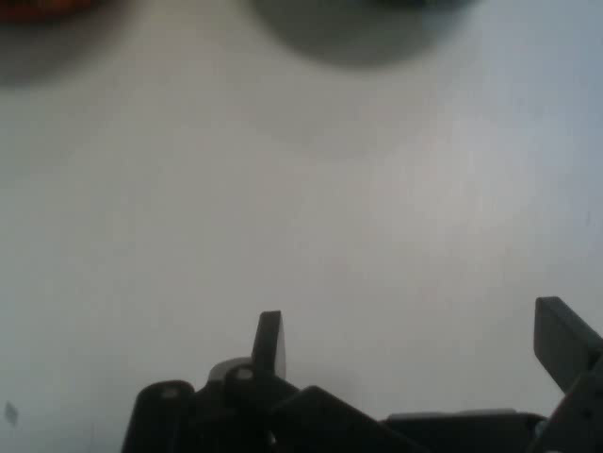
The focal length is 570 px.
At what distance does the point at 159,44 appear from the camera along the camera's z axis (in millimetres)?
320

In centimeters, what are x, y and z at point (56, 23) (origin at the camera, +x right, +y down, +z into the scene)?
(-13.5, -11.1, 31.6)

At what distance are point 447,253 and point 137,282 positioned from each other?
16.1 centimetres

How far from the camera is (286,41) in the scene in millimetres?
326

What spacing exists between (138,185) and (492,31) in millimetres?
222

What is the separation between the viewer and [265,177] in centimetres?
30.5

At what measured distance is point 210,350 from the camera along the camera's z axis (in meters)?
0.283

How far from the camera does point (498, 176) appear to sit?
31.6 cm

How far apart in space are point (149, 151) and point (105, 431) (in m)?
0.141

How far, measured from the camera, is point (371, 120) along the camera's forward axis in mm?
319

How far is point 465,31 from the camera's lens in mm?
337

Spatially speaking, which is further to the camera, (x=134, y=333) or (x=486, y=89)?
(x=486, y=89)

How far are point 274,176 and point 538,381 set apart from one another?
172 mm

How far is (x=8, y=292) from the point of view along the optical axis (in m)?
0.281

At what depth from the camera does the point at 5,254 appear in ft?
0.935

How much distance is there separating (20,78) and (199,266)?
14.2cm

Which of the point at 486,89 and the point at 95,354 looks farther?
the point at 486,89

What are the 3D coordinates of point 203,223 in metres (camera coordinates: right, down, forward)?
(-0.051, -0.001, 0.296)

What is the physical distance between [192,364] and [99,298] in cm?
5.7

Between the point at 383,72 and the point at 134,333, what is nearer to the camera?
the point at 134,333

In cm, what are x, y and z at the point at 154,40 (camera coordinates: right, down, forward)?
(-8.2, -10.4, 32.0)
